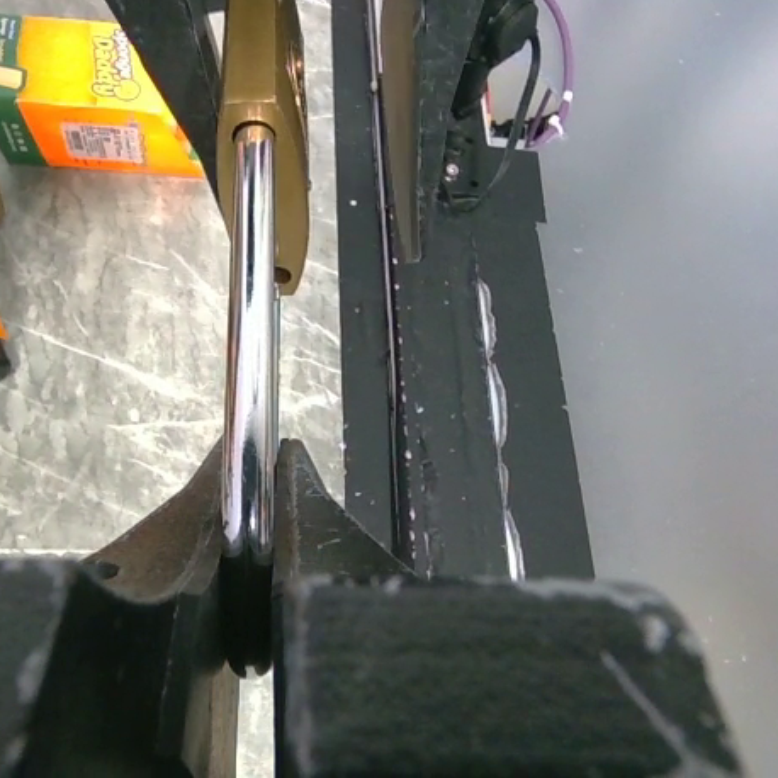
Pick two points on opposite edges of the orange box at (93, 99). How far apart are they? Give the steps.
True span ≈ 9.2 cm
Edge pixels: (88, 167), (99, 23)
Apparent span = √((99 - 88)² + (167 - 23)²) = 144 px
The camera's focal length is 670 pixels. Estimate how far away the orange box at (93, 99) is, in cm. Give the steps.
Distance from the camera = focal length × true span / apparent span = 670 × 9.2 / 144 = 42.8 cm
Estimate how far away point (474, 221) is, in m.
0.49
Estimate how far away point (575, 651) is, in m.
0.03
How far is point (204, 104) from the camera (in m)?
0.14
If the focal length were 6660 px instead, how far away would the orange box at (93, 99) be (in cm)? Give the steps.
Distance from the camera = focal length × true span / apparent span = 6660 × 9.2 / 144 = 425.5 cm
